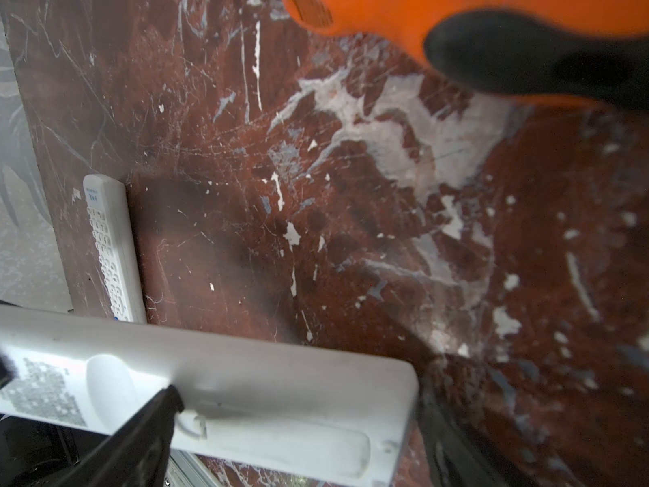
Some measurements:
Q1. Must the jaws be moved left so they line up with the white remote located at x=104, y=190? Answer yes or no.
A1. yes

Q2. Along the gripper's pointing direction, how far is the fingertip plane from the white remote, in cm? No need to be exact.
A2. Approx. 16 centimetres.

